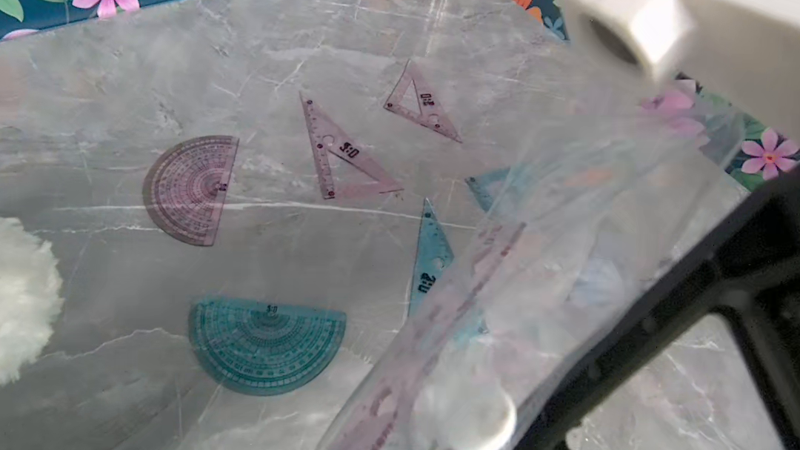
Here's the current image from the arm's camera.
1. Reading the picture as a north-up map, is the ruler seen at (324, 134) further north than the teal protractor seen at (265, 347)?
Yes
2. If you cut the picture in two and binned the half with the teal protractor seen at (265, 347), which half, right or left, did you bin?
Left
